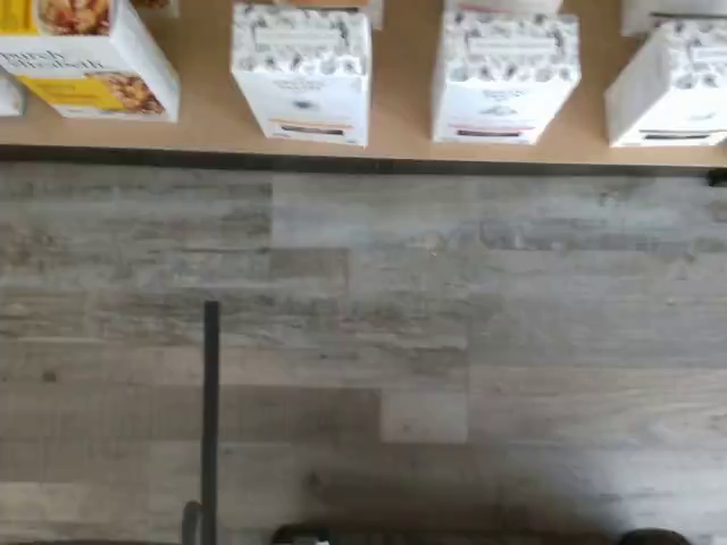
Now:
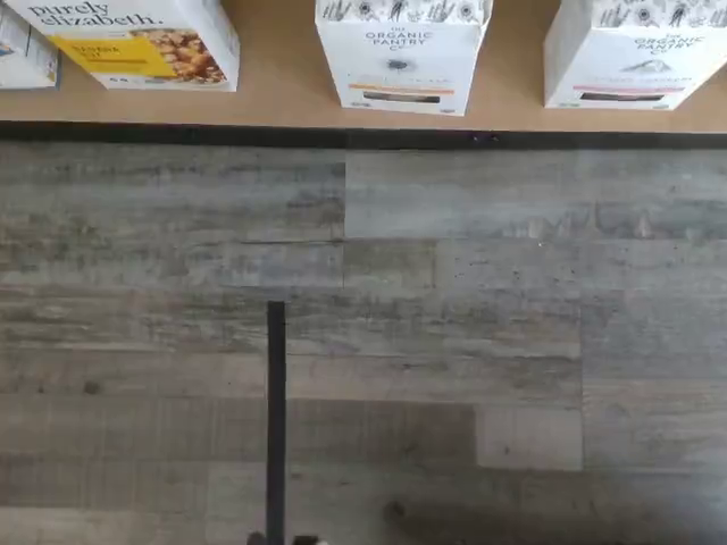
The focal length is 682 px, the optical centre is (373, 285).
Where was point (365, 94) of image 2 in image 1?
[282, 127]
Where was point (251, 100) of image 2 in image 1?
[189, 129]
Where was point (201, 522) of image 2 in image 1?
[143, 492]
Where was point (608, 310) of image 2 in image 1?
[490, 308]
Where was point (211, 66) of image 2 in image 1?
[153, 101]
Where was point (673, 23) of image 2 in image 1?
[507, 78]
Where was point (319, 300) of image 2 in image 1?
[249, 300]
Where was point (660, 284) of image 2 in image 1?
[533, 287]
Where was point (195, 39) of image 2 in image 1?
[139, 80]
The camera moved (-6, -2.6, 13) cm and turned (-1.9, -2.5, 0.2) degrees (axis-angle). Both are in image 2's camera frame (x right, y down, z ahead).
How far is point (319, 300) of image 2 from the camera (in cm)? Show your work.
Same point in image 1: (249, 300)
Lens distortion: small
Corrected for the turn = (249, 300) rotated by (1.9, 2.5, -0.2) degrees = (280, 278)
Shift in x = 280 - 319 = -39 px
Pixels from centre = 280 - 373 = -93 px
Depth = (focal length * move right - pixels from centre * move ahead) / shift = (682 * (-6) - (-93) * 13) / (-39) = (-4092 - (-1209)) / (-39) = -2883 / (-39) = 73.9 cm
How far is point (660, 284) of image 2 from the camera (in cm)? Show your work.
Same point in image 1: (533, 287)
Lens distortion: small
Corrected for the turn = (533, 287) rotated by (1.9, 2.5, -0.2) degrees = (565, 264)
Shift in x = 565 - 660 = -95 px
Pixels from centre = 565 - 373 = 192 px
Depth = (focal length * move right - pixels from centre * move ahead) / shift = (682 * (-6) - 192 * 13) / (-95) = (-4092 - 2496) / (-95) = -6588 / (-95) = 69.3 cm
